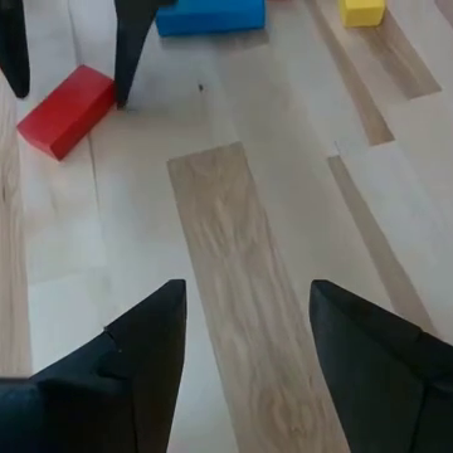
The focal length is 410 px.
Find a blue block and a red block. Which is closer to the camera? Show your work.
Blue block: pixel (181, 20), depth ≈ 27.5 cm
Red block: pixel (76, 106), depth ≈ 24.5 cm
Comparison: 24.5 < 27.5
Closer to the camera: red block
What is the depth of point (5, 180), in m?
0.243
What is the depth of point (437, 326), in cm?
19.2
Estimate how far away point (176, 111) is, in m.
0.257
